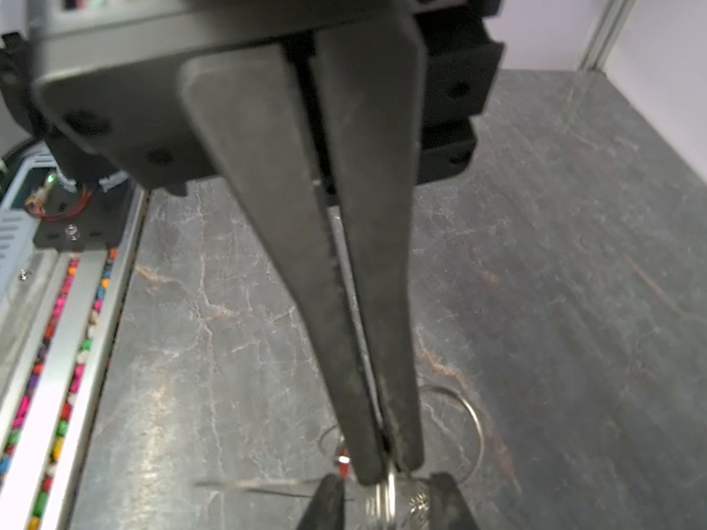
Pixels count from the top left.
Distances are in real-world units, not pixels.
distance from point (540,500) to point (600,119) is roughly 553 mm
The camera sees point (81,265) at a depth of 398 mm.
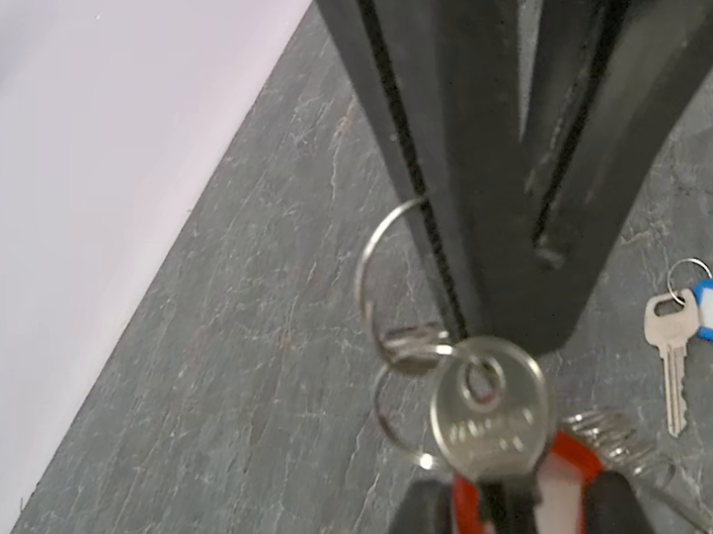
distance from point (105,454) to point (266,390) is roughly 159 mm
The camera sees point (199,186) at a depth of 664 mm.
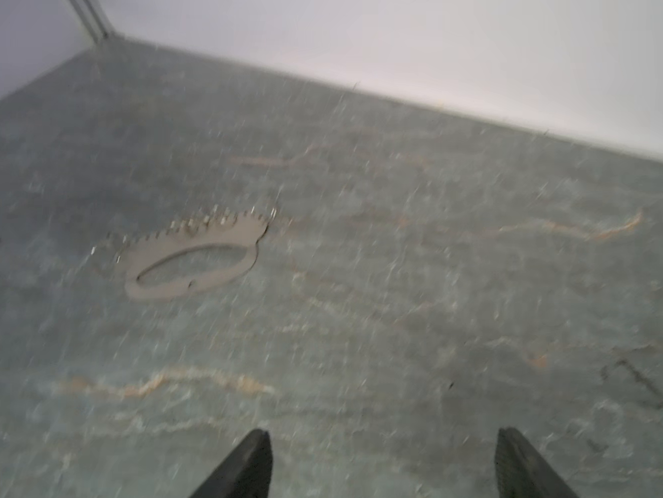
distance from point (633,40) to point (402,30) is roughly 277 mm
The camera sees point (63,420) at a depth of 292 mm.
